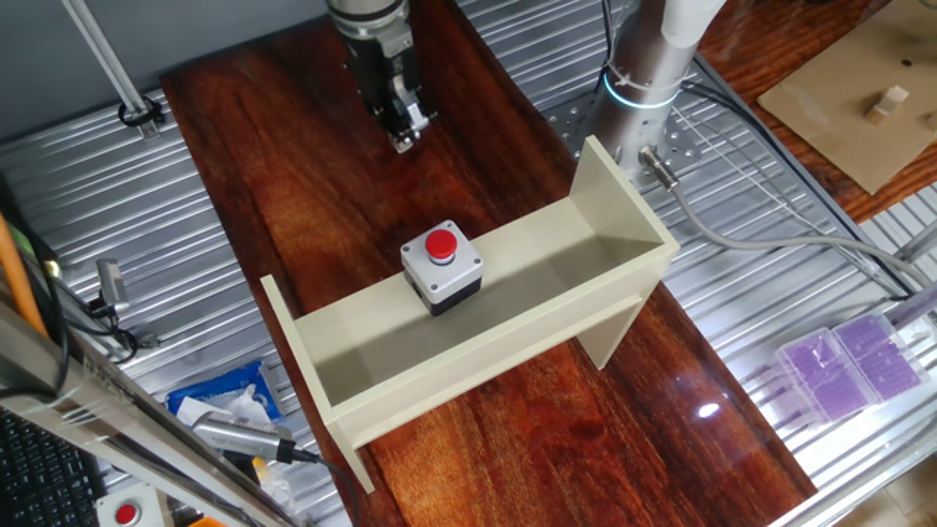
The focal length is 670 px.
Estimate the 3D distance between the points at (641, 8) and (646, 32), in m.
0.036
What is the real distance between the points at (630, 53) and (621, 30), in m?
0.042
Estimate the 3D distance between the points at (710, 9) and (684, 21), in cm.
4.4
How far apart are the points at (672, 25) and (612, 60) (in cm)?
14.5
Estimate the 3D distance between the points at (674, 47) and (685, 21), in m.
0.056
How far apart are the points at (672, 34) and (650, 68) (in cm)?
7.3
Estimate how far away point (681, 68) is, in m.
1.018
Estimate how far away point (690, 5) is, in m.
0.883
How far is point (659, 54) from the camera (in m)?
0.979
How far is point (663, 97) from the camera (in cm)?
106.3
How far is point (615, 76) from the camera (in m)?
1.059
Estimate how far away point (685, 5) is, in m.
0.881
